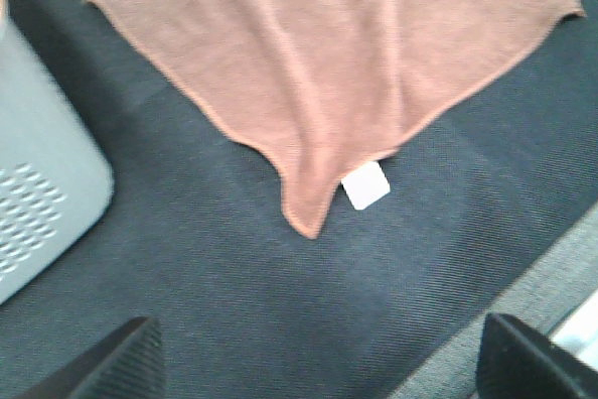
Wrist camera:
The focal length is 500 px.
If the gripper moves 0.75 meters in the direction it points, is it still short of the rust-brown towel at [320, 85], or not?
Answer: nope
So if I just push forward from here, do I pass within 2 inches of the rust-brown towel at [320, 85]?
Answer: yep
